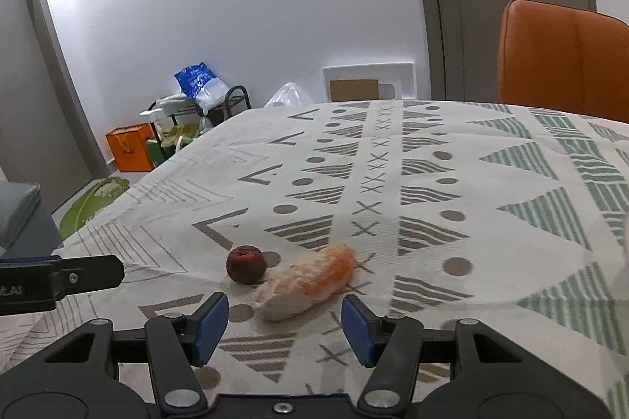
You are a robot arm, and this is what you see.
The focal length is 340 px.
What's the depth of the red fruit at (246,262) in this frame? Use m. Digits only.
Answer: 0.211
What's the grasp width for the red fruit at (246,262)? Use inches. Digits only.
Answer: 1.0
